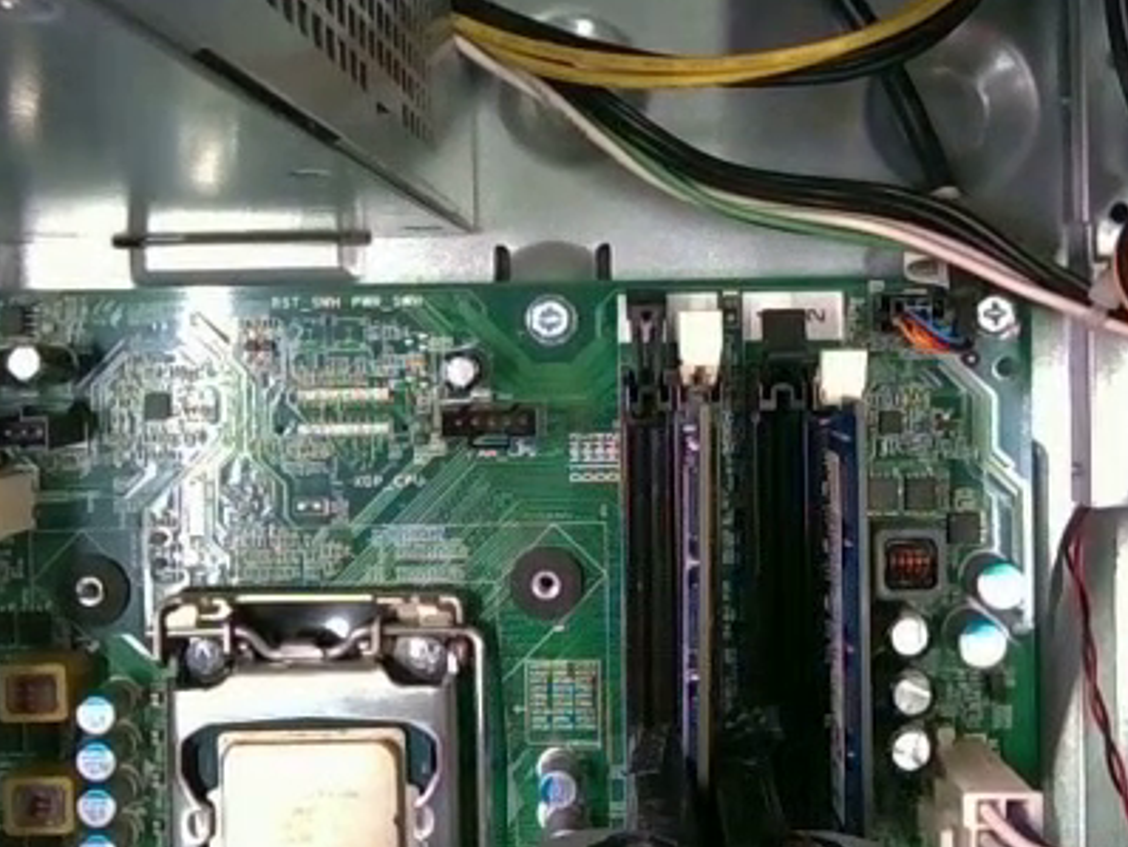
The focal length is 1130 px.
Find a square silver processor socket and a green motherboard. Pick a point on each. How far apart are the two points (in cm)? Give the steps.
Square silver processor socket: at (313, 803), depth ≈ 17.7 cm
Green motherboard: at (24, 516), depth ≈ 18.1 cm
Offset across the image ≈ 6.6 cm
Depth offset = 18.1 - 17.7 = 0.4 cm
Straight-line distance = √(offset across the image² + depth offset²) = √(6.6² + 0.4²) = 6.6 cm
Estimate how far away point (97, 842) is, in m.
0.177
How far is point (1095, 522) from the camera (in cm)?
19.5
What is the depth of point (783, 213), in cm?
18.2
